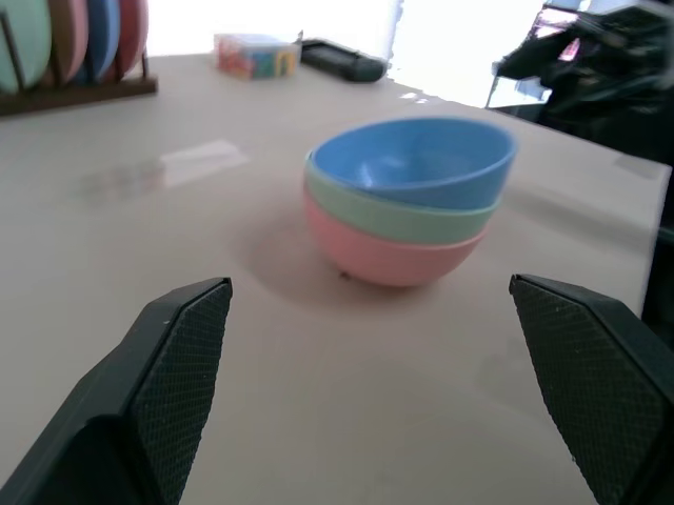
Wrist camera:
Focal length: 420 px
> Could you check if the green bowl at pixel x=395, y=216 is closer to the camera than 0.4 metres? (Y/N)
Y
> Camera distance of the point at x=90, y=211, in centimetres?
About 32.1 centimetres.
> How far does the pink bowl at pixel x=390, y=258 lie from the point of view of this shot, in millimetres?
Depth: 254 millimetres.
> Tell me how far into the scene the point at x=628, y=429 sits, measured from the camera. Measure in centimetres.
Roughly 6.3 centimetres.
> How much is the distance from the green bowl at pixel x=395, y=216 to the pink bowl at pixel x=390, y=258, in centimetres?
It's about 3.0 centimetres.
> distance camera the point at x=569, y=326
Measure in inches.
Depth: 3.1 inches.
